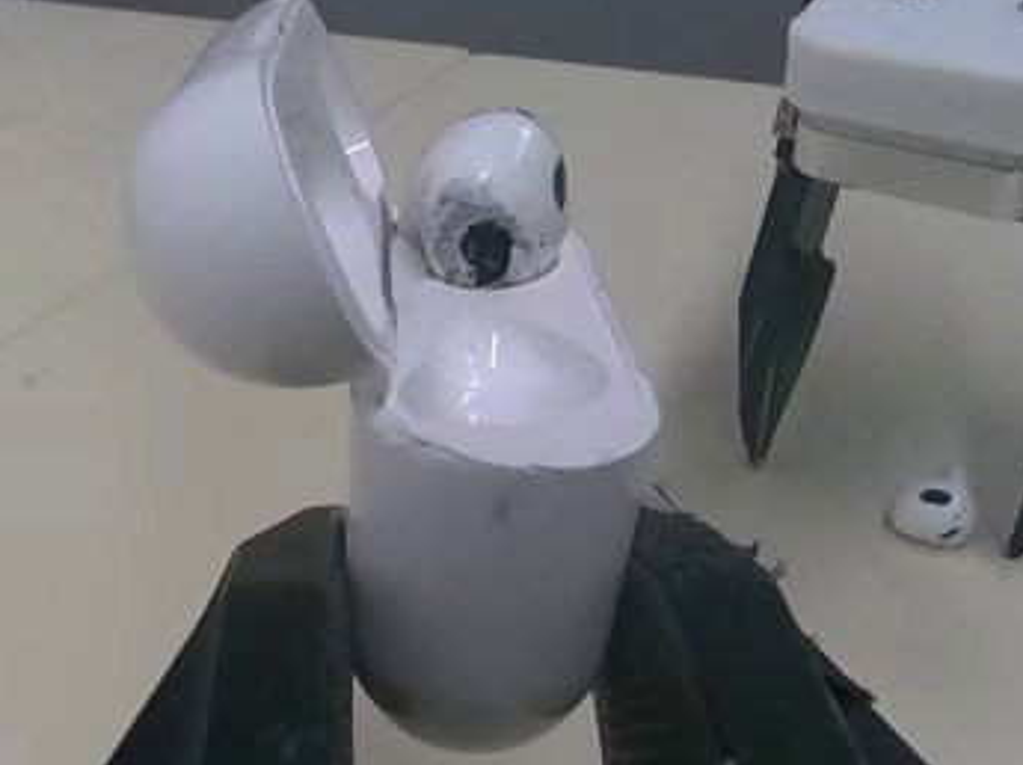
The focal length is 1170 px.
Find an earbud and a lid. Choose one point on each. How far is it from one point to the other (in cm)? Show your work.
Earbud: pixel (496, 217), depth ~ 7.9 cm
Lid: pixel (259, 214), depth ~ 7.0 cm
Difference in the image plane ~ 1.5 cm
Depth difference = 7.9 - 7.0 = 0.9 cm
Distance = sqrt(difference in the image plane**2 + depth difference**2) = sqrt(1.5**2 + 0.9**2) = 1.7 cm
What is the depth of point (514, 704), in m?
0.082
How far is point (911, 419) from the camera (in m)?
0.294
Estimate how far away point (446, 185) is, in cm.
7.9
